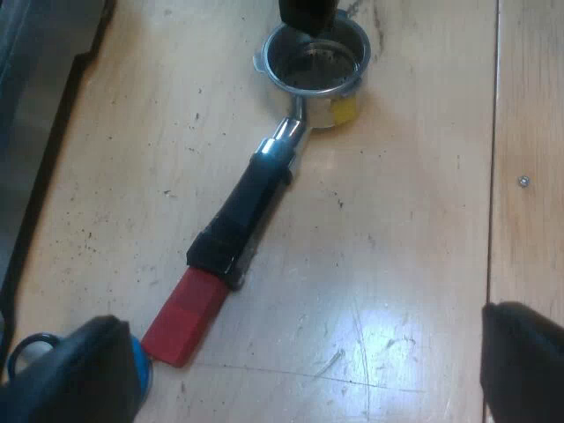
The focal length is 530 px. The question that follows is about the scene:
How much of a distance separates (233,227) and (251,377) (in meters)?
0.077

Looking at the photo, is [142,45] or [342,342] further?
[142,45]

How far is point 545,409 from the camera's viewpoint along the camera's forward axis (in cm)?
9.4

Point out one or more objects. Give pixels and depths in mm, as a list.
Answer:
- matt black grip (242, 211): 279 mm
- long handle (265, 176): 286 mm
- round steel basket (315, 58): 320 mm
- small yellow tag (344, 111): 297 mm
- pale wooden tabletop (415, 229): 292 mm

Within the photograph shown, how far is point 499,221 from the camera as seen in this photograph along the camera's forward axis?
0.290 meters

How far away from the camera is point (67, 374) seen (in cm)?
9.0

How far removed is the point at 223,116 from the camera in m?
0.327

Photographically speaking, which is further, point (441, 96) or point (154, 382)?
point (441, 96)

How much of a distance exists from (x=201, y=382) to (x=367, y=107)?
18.3 cm

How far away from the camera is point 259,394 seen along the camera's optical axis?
0.269 meters

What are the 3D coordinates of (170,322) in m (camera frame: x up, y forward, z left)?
(-0.048, 0.260, 0.058)

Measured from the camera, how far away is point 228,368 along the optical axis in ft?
0.902

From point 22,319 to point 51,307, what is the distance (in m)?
0.016

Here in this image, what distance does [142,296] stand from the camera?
0.292m

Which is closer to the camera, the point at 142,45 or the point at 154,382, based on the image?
the point at 154,382

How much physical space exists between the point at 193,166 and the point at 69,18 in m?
0.113

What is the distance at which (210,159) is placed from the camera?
0.318 meters

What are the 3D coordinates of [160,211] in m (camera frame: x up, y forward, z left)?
(0.008, 0.309, 0.074)
